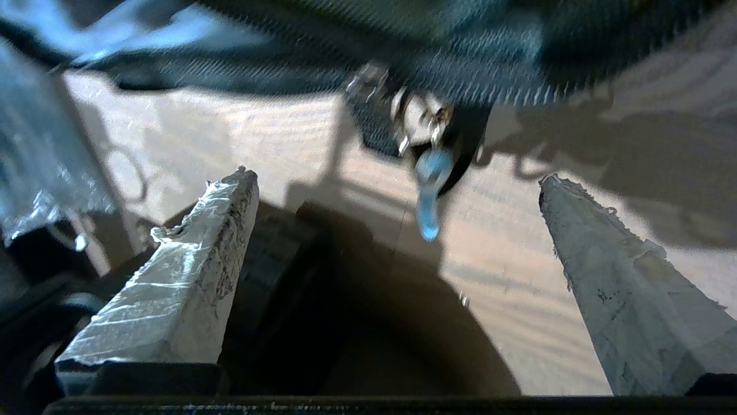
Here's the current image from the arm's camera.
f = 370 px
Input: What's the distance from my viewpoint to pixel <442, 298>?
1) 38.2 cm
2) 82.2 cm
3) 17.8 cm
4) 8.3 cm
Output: 1)
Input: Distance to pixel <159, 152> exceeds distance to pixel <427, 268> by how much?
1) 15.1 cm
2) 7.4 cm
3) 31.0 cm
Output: 2)
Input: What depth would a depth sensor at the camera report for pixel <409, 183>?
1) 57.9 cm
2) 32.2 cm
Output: 2)
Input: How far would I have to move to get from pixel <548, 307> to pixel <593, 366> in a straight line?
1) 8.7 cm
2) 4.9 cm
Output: 1)
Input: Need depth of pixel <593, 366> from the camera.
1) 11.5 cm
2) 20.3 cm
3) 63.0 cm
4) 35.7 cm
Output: 4)
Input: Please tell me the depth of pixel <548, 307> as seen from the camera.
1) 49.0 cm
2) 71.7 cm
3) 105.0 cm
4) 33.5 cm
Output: 4)
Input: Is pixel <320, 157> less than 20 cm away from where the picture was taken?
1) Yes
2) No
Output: 2)
